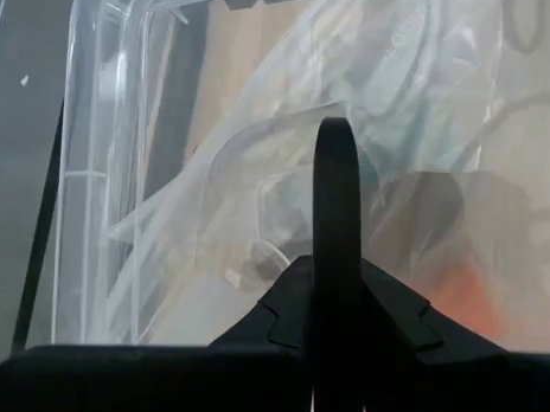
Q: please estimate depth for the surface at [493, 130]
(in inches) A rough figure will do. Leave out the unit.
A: 9
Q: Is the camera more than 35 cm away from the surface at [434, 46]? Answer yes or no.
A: No.
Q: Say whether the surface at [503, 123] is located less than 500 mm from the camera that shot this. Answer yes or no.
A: Yes.
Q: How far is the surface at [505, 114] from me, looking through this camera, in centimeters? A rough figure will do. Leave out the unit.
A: 22
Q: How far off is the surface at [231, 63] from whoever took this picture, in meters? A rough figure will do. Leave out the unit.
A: 0.29
